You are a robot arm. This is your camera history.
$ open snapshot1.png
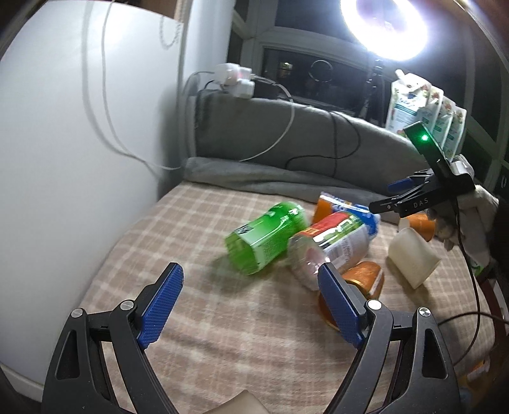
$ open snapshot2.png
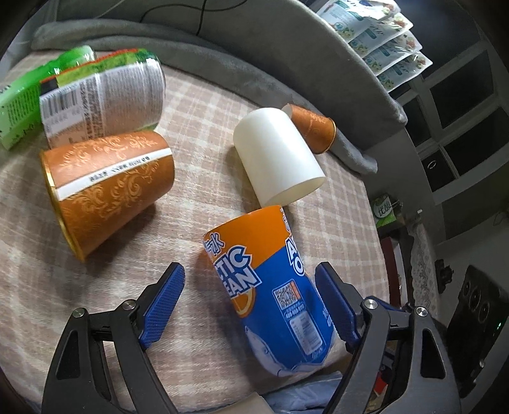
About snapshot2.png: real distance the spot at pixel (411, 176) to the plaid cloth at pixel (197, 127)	728 mm
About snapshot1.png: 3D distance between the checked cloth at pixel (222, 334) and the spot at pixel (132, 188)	309 mm
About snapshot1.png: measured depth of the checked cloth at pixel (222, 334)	175 mm
